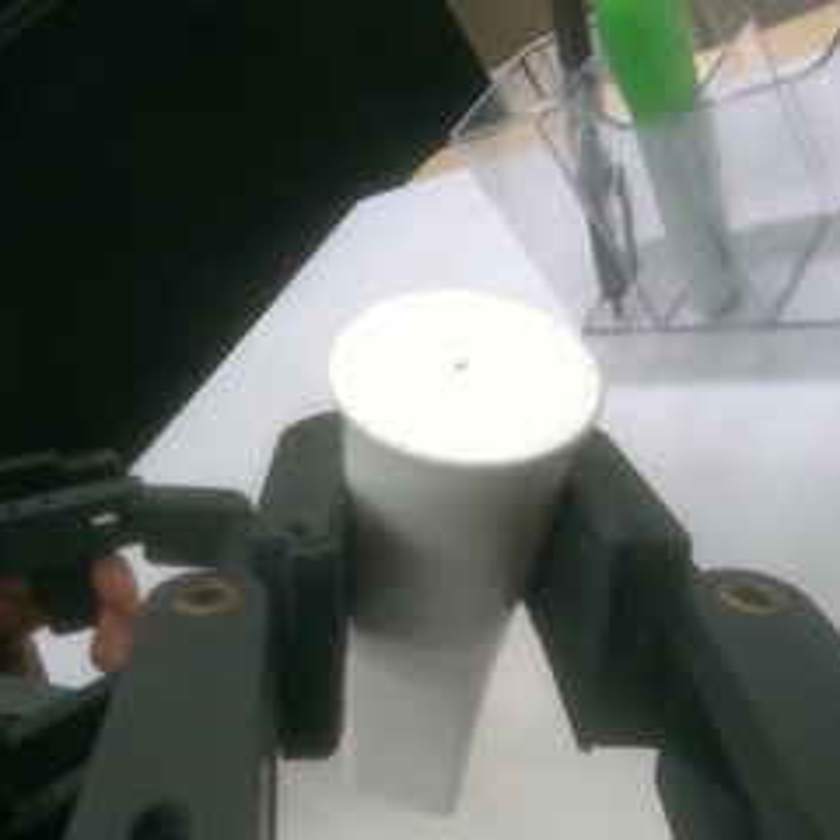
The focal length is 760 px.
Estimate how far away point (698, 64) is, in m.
0.231
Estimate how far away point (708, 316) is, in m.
0.270
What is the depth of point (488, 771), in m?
0.208
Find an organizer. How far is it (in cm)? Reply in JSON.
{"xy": [764, 215], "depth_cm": 22.2}
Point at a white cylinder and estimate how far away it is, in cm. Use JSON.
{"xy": [467, 383], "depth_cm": 7.9}
